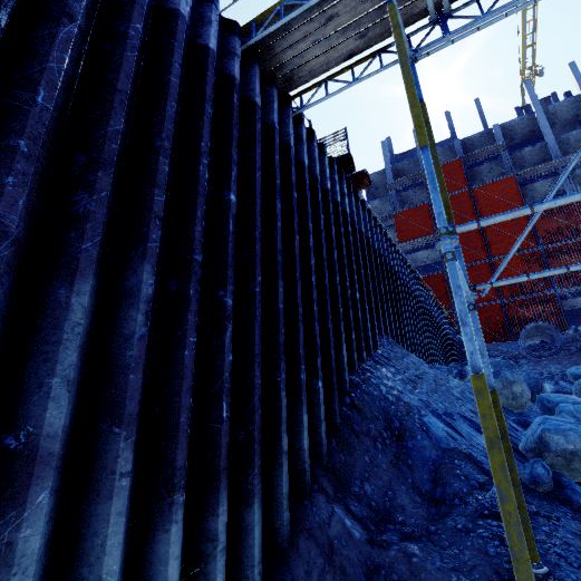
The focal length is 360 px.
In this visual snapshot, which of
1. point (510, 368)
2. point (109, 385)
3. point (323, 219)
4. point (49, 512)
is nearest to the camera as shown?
point (49, 512)

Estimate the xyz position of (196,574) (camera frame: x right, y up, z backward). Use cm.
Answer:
(-72, -221, -287)

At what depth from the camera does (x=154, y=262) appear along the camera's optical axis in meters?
3.04

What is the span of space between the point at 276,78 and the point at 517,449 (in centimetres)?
751

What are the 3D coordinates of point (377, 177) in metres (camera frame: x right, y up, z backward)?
(11.18, 14.42, -44.75)

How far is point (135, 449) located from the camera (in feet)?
8.56

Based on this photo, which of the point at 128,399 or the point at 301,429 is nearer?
the point at 128,399

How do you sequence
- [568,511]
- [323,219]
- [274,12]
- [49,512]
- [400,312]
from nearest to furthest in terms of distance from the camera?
1. [49,512]
2. [568,511]
3. [274,12]
4. [323,219]
5. [400,312]

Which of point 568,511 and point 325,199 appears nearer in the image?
point 568,511

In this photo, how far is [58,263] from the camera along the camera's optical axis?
2.45 metres

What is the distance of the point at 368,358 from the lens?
7142 mm

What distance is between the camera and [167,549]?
2604 millimetres

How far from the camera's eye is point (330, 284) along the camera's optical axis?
21.4ft

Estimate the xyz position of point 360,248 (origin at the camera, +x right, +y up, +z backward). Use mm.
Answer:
(1752, 1057, -8726)

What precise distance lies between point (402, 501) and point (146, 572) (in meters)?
3.08

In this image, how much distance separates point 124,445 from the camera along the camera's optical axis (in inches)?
97.7

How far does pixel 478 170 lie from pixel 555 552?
41.9 m

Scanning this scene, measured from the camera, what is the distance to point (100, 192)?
108 inches

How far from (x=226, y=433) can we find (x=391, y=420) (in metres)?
3.23

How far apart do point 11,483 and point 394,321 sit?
8.98 m

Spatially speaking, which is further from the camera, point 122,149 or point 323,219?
point 323,219

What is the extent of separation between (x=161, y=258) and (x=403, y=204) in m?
44.3

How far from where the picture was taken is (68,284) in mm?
2414
